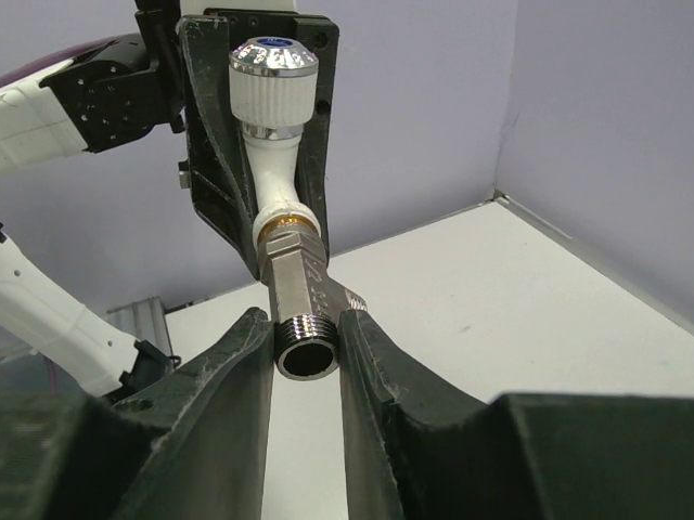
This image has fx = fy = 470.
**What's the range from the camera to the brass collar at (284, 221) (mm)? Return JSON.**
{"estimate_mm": 178}

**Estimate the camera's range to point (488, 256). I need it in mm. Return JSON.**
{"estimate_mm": 864}

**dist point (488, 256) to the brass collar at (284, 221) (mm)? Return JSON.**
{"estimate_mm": 740}

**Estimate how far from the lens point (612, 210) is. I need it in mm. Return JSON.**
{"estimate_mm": 797}

